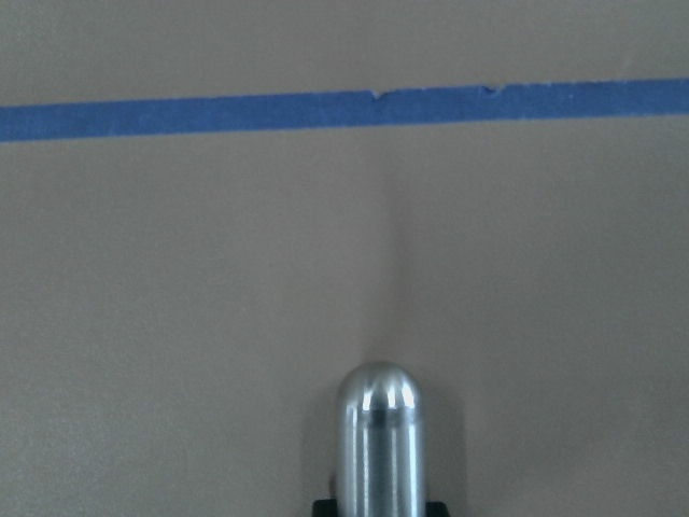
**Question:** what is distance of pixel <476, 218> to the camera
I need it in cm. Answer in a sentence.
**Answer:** The range from the camera to pixel <476, 218> is 14.7 centimeters.

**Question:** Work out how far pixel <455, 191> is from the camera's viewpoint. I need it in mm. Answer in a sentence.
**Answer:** The distance from the camera to pixel <455, 191> is 146 millimeters.

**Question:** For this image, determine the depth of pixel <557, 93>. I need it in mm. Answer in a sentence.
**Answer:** From where the picture was taken, pixel <557, 93> is about 142 millimeters away.

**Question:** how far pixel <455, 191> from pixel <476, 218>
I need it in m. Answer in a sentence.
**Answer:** As the crow flies, pixel <455, 191> to pixel <476, 218> is 0.010 meters.

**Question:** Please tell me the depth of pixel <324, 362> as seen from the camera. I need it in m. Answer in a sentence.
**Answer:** The estimated depth of pixel <324, 362> from the camera is 0.153 meters.

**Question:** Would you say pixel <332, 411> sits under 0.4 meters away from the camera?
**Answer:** yes

